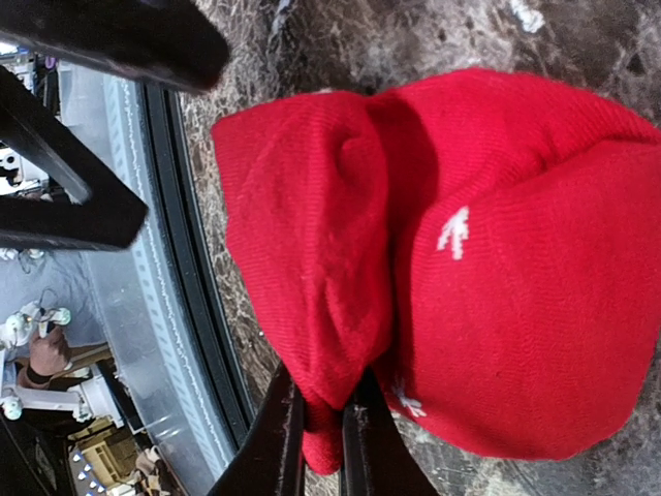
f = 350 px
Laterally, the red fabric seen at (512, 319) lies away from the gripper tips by 3.0 centimeters to the right.
